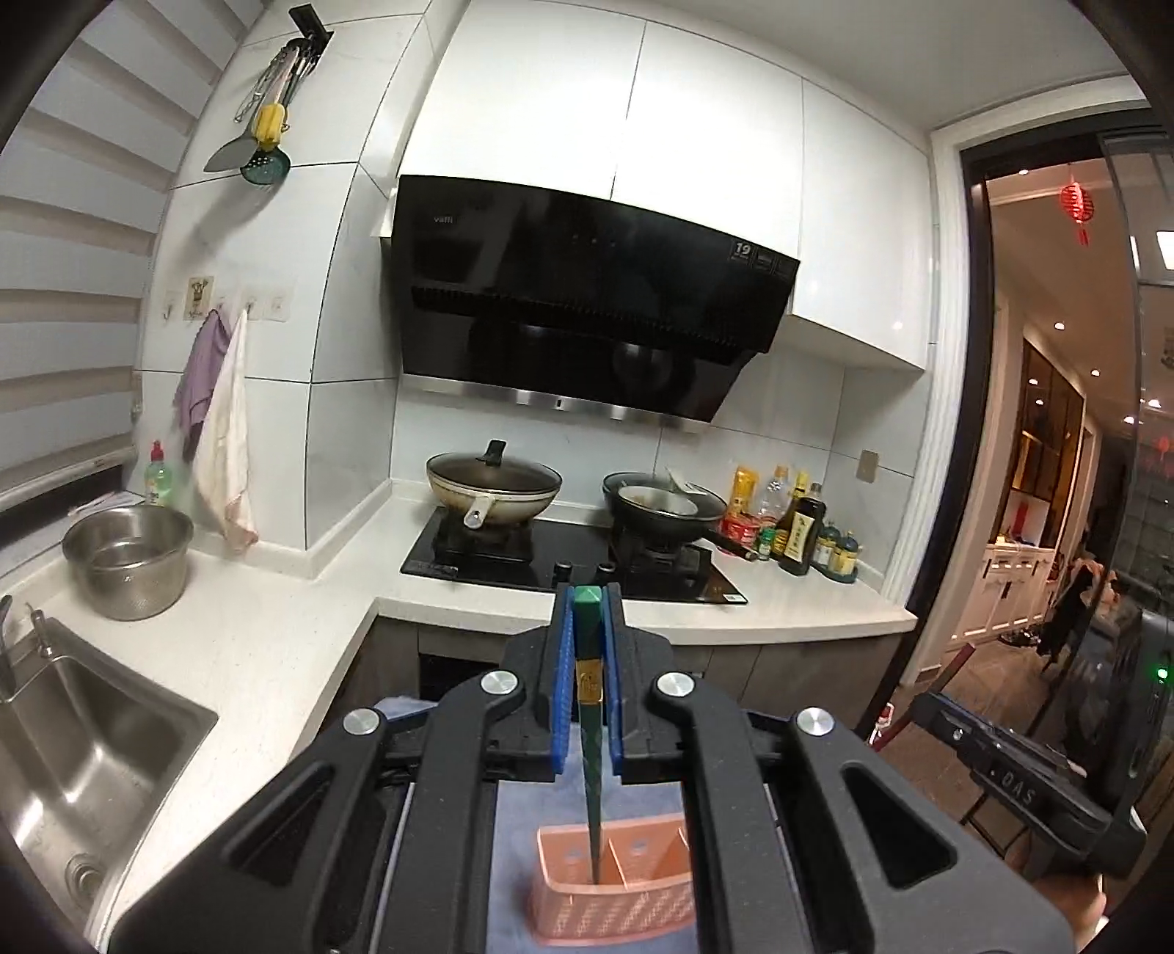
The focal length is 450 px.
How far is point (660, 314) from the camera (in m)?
0.955
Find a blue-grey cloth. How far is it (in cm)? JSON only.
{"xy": [527, 806], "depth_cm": 42.0}
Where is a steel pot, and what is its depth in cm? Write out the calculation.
Pixel: (491, 488)
Opposite edges: (487, 449), (507, 524)
Span in pixels = √((507 − 487)² + (524 − 449)²) = 78 px
Actual span ≈ 17.8 cm
Distance = focal length × actual span / span in pixels = 450 × 17.8 / 78 = 102.7 cm
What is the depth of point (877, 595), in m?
1.108
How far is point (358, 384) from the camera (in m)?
0.885
